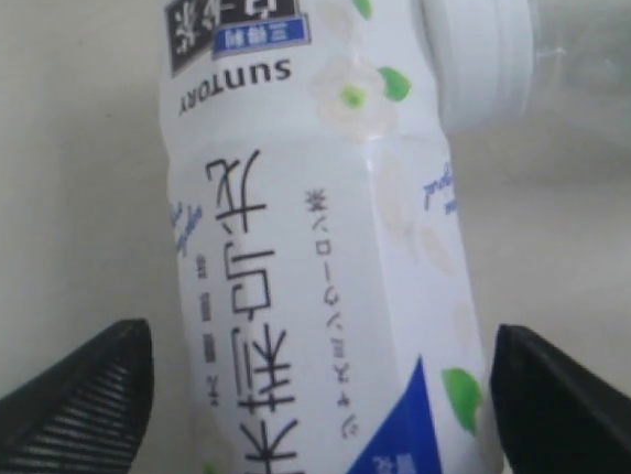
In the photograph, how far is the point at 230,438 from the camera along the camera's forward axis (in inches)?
3.85

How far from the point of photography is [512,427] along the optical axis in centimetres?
11.0

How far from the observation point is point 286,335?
9.4cm

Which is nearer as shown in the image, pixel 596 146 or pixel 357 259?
pixel 357 259

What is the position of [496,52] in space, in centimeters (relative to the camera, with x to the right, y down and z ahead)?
(3.8, -3.9, 11.4)

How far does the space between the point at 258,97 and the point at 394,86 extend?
0.027 metres

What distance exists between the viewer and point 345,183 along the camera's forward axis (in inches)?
3.86

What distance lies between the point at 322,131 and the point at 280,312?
0.034 meters

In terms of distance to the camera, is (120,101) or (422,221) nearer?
(422,221)

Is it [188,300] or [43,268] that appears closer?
[188,300]

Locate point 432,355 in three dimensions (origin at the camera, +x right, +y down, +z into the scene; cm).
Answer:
(2.1, 2.1, 9.7)

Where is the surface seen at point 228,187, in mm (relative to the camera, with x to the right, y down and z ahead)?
(-16, -9, 100)

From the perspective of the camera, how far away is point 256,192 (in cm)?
9.9

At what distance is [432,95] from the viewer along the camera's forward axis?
0.113 m

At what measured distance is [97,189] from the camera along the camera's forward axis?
0.162 meters

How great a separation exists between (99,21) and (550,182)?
0.480 ft

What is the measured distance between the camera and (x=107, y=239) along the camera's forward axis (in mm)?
159

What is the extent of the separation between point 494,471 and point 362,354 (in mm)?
34

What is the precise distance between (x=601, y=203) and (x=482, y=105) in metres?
0.061

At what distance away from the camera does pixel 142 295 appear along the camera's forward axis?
156 millimetres
